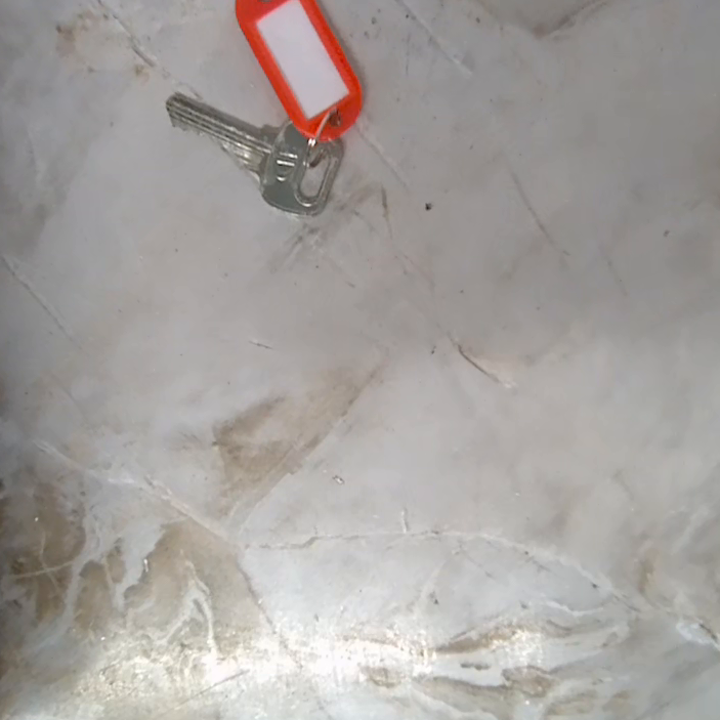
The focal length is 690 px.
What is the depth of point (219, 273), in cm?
20.8
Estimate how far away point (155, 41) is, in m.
0.201
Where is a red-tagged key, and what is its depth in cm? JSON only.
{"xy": [281, 16], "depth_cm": 19.7}
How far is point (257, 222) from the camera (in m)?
0.206
